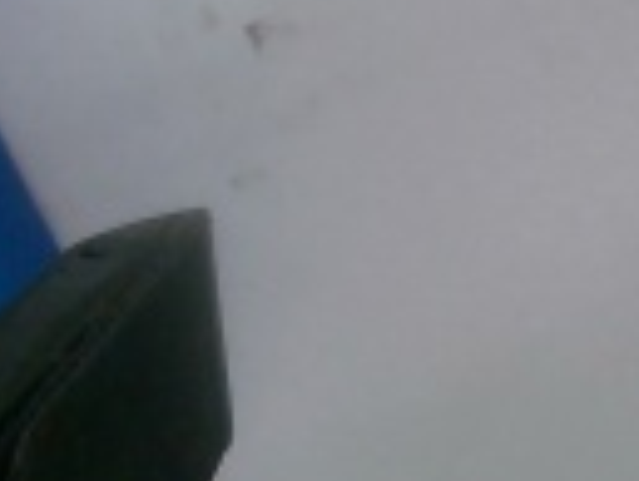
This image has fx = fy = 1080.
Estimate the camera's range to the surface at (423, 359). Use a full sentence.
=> The depth of the surface at (423, 359) is 0.319 m.
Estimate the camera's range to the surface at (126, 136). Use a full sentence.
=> The depth of the surface at (126, 136) is 0.324 m.
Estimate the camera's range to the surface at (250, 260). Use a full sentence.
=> The depth of the surface at (250, 260) is 0.323 m.
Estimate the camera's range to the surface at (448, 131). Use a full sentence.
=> The depth of the surface at (448, 131) is 0.309 m.
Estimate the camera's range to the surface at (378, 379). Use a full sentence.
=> The depth of the surface at (378, 379) is 0.322 m.
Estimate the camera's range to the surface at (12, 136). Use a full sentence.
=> The depth of the surface at (12, 136) is 0.329 m.
